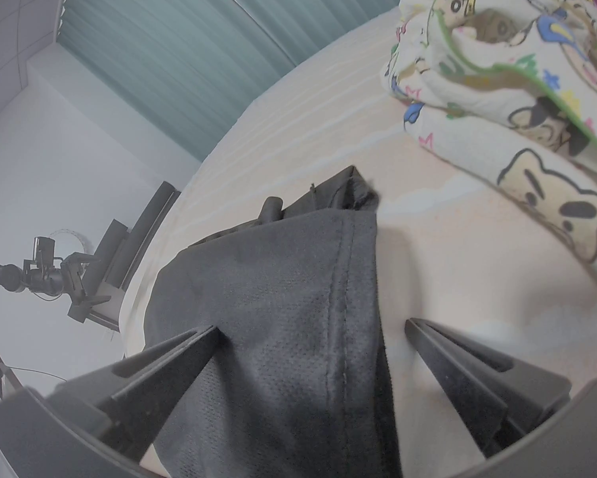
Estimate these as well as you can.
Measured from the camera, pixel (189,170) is 2.151 metres away.
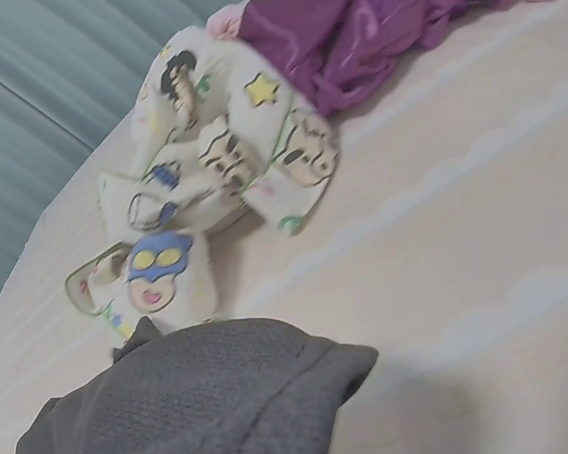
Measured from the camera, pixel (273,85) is 0.221 metres away.
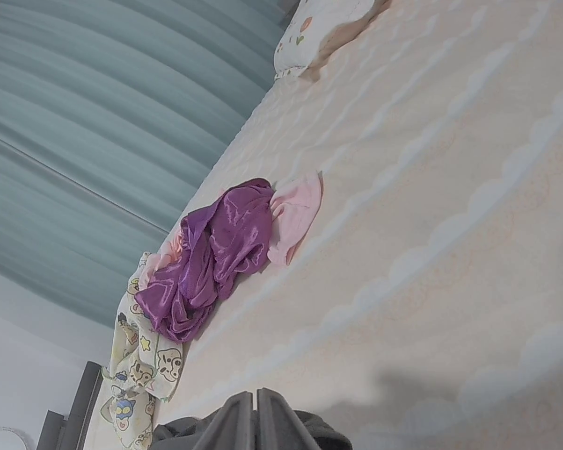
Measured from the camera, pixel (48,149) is 1.218 metres away.
